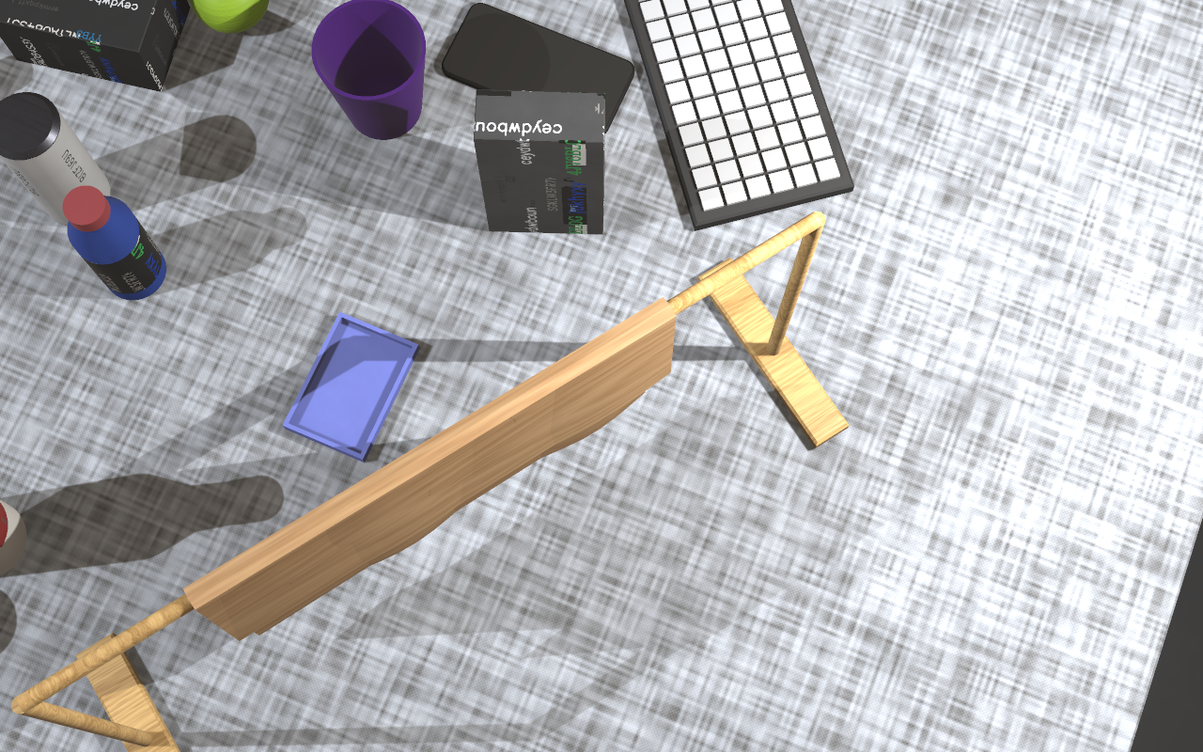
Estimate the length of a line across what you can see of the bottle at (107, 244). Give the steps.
Actual size ≈ 4.7 cm
Edges: (85, 261), (138, 222)
Apparent size = √((138 − 85)² + (261 − 222)²) = 66 px
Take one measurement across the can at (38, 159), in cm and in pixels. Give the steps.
Actual size ≈ 5.1 cm
Edges: (16, 176), (74, 134)
Apparent size = √((74 − 16)² + (176 − 134)²) = 72 px
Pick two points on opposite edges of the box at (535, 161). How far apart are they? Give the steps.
Actual size ≈ 8.9 cm
Edges: (477, 160), (603, 163)
Apparent size = √((603 − 477)² + (163 − 160)²) = 126 px
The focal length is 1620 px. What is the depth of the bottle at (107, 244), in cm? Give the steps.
Depth = focal length × actual size ÷ apparent size = 1620 × 4.7 ÷ 66 = 115.4 cm
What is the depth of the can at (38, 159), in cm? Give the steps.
Depth = focal length × actual size ÷ apparent size = 1620 × 5.1 ÷ 72 = 114.8 cm
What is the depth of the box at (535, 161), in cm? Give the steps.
Depth = focal length × actual size ÷ apparent size = 1620 × 8.9 ÷ 126 = 114.4 cm
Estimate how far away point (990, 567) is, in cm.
119.9
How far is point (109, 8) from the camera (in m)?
1.25
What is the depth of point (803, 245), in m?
1.02
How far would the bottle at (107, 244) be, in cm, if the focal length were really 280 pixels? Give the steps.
Depth = focal length × actual size ÷ apparent size = 280 × 4.7 ÷ 66 = 19.9 cm
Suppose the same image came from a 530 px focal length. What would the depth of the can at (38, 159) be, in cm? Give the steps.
Depth = focal length × actual size ÷ apparent size = 530 × 5.1 ÷ 72 = 37.5 cm
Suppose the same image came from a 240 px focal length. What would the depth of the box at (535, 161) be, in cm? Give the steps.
Depth = focal length × actual size ÷ apparent size = 240 × 8.9 ÷ 126 = 17.0 cm
